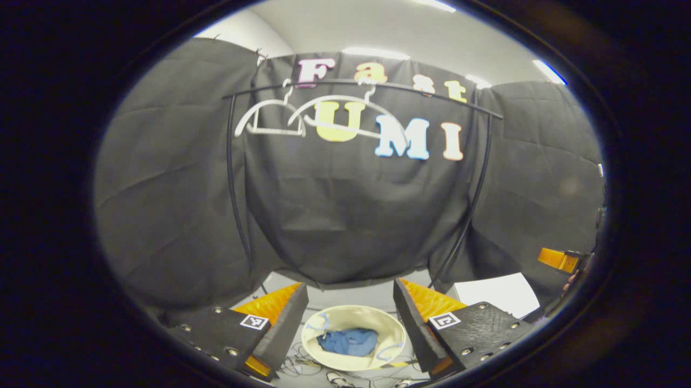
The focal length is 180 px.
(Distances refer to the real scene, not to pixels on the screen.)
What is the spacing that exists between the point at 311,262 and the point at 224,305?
82.0cm

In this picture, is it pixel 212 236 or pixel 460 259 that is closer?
pixel 212 236

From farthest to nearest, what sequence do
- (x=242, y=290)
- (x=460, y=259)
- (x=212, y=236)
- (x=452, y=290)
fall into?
(x=460, y=259) → (x=242, y=290) → (x=212, y=236) → (x=452, y=290)

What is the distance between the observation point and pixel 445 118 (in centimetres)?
103.2

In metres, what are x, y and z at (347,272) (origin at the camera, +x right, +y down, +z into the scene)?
(0.017, 0.679, 1.240)

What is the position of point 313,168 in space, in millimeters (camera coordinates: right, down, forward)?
(-213, -208, 1104)

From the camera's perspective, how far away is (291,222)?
115.2cm

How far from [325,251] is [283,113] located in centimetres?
118.7

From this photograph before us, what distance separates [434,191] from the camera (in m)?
1.148

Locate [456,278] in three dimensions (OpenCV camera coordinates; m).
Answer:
(0.953, 0.805, 1.093)

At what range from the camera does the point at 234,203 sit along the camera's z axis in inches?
21.85

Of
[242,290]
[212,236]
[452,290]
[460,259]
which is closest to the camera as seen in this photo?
[452,290]

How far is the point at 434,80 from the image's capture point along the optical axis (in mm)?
953

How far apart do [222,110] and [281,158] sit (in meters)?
0.592

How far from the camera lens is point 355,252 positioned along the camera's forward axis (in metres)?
1.221

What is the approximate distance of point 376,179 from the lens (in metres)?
1.128

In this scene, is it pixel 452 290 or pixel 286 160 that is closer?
pixel 452 290

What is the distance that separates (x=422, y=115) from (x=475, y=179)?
0.689 meters

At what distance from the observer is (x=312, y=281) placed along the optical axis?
4.061 feet

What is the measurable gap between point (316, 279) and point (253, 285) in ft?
1.705

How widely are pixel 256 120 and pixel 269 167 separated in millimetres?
401

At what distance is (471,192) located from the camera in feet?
3.588

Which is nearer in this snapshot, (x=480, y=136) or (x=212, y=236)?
(x=212, y=236)
